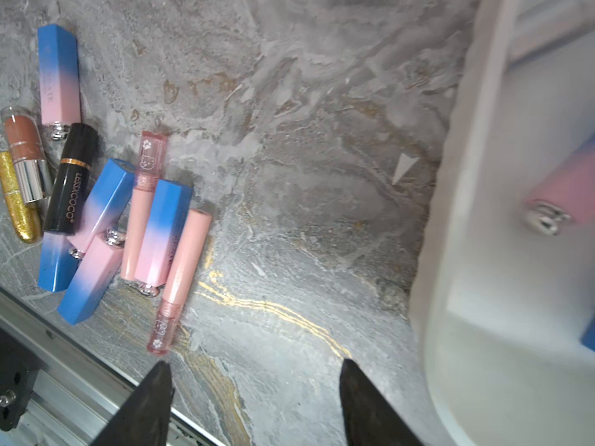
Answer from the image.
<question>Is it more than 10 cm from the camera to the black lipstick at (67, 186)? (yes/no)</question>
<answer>Yes.</answer>
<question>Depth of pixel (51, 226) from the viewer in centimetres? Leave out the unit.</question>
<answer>17.5</answer>
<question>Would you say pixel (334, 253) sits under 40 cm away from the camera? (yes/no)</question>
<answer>Yes.</answer>
